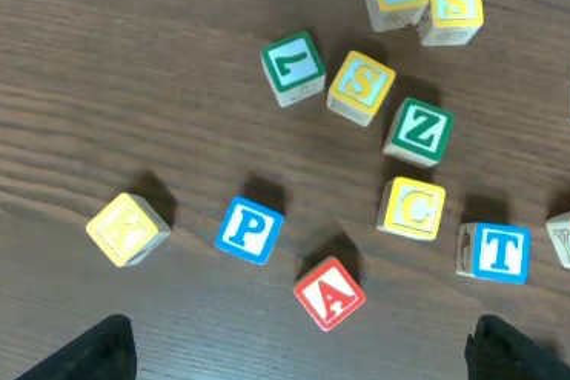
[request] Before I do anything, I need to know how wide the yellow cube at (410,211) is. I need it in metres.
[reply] 0.034
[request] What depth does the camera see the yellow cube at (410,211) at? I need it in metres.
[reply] 0.278
